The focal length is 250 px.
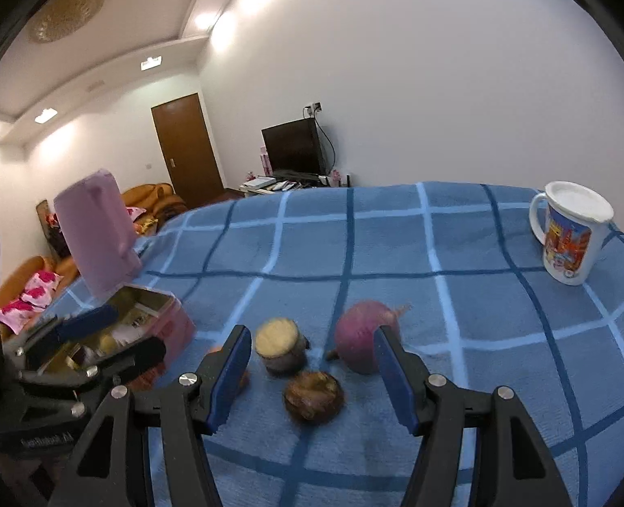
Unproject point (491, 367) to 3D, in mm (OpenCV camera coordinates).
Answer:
(134, 83, 136)

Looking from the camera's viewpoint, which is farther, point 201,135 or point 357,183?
point 201,135

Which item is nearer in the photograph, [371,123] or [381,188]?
[381,188]

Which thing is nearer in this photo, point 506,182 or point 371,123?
point 506,182

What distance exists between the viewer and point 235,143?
3.114m

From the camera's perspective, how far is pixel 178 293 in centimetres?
31.5

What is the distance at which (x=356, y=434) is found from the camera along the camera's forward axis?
0.127m

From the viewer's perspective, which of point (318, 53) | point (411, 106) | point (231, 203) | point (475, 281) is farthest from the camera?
point (318, 53)

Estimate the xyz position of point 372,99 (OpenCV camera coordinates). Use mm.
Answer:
(353, -906, 1234)

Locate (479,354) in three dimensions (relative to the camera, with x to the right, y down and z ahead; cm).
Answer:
(12.9, 7.5, 14.8)

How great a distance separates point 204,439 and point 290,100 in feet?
7.261

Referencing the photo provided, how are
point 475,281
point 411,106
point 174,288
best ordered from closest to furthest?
1. point 475,281
2. point 174,288
3. point 411,106

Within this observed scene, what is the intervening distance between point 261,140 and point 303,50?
1.234 meters

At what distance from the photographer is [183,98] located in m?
3.274

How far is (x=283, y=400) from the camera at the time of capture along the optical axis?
161 mm

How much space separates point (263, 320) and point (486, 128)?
1.184 metres

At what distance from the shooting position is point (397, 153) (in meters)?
1.295

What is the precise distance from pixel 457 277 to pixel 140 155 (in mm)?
4561

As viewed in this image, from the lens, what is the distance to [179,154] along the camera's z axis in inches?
141.68

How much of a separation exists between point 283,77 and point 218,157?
8.935 ft

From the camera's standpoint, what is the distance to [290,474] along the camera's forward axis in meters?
0.108

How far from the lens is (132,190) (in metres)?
3.075

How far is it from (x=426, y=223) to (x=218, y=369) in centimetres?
29.6
